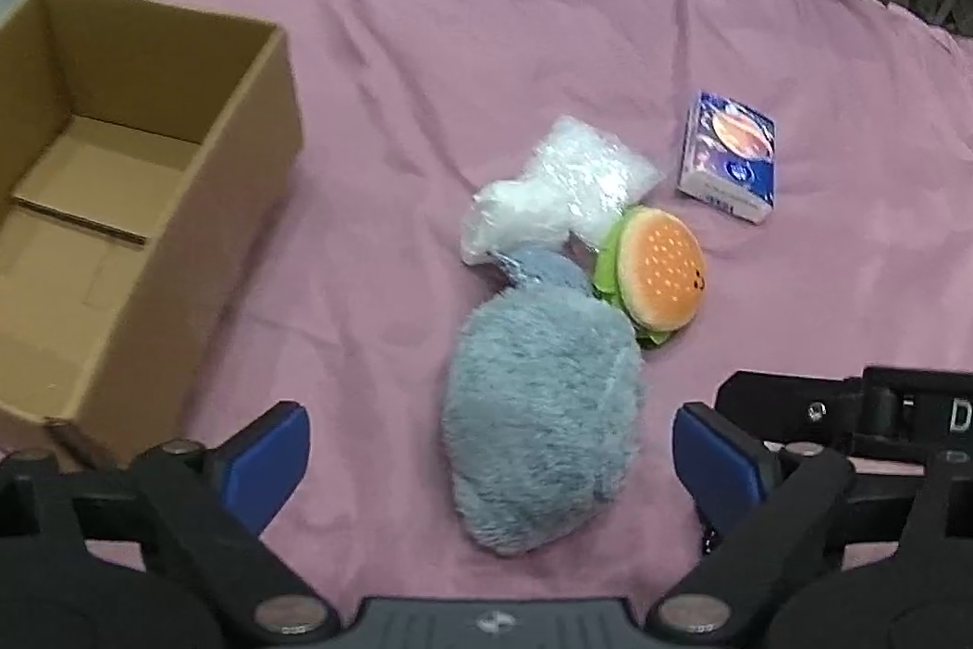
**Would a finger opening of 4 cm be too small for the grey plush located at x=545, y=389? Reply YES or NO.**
YES

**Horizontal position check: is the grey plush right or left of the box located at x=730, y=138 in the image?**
Left

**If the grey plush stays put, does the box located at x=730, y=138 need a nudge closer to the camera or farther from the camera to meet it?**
Closer

